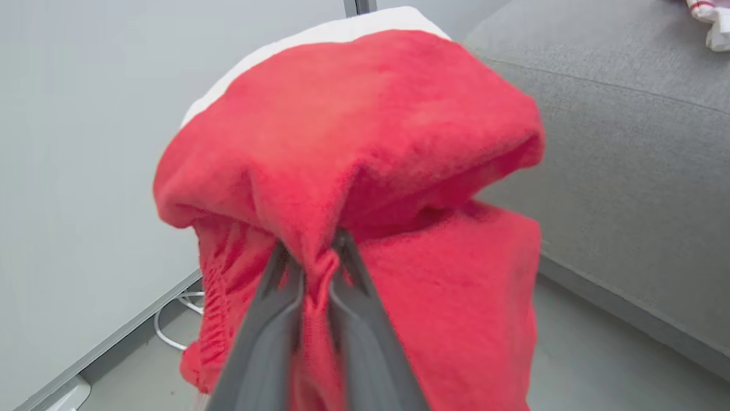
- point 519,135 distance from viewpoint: 12.5 cm
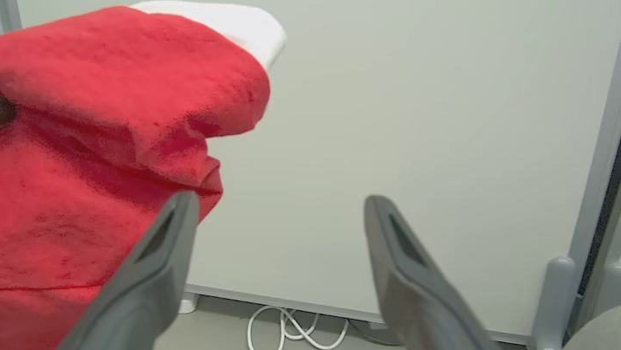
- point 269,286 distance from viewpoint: 83.9 cm
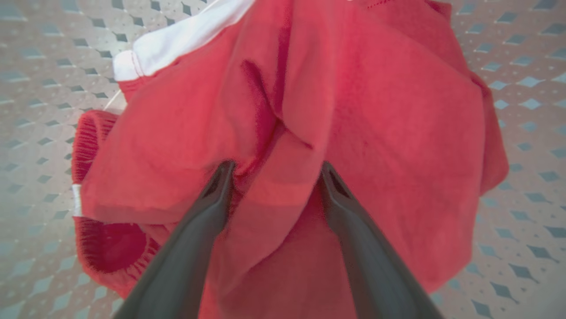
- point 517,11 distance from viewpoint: 9.4 cm
